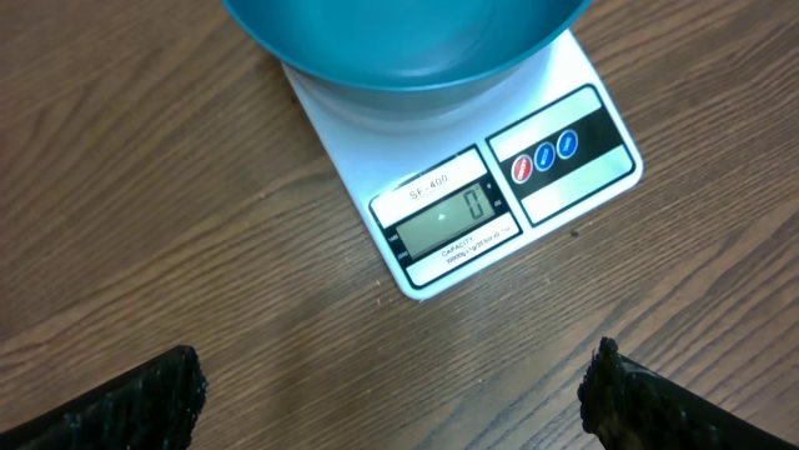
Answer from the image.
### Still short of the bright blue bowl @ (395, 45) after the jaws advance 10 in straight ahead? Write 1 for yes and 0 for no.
0

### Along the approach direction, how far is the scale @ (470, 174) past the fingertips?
about 14.3 cm

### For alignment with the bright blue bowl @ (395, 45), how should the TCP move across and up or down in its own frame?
left 0.3 cm / up 6.3 cm

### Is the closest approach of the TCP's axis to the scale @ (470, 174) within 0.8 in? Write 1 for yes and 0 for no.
0

